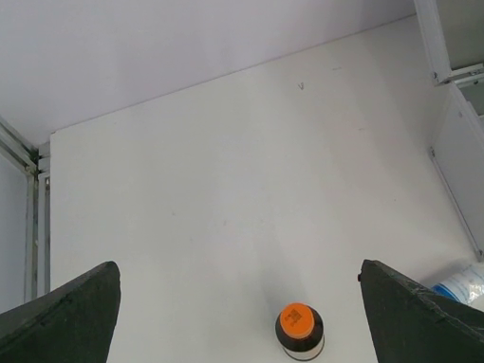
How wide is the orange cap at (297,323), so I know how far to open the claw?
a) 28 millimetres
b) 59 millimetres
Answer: a
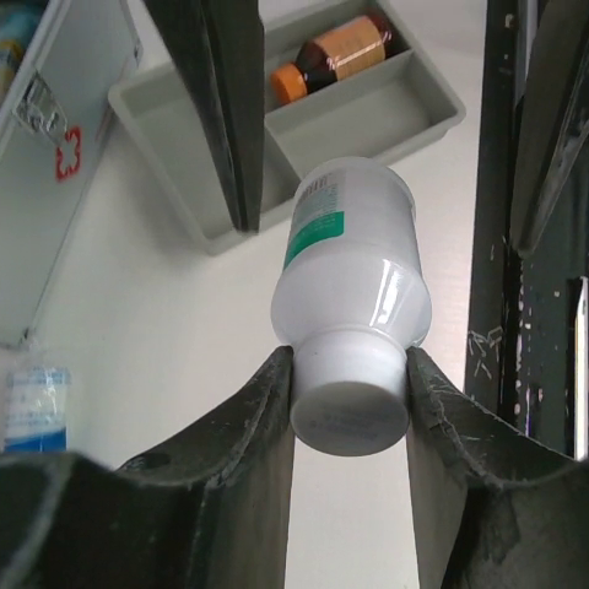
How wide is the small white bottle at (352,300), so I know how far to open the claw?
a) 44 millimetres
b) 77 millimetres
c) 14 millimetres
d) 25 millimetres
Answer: a
